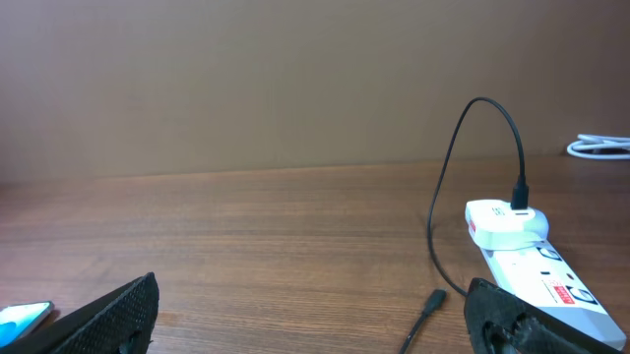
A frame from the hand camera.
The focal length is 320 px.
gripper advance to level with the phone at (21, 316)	0.181 metres
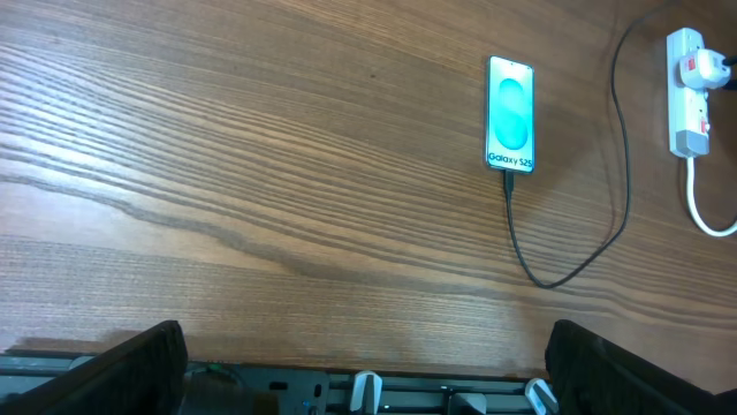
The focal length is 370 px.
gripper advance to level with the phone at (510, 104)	0.406 metres
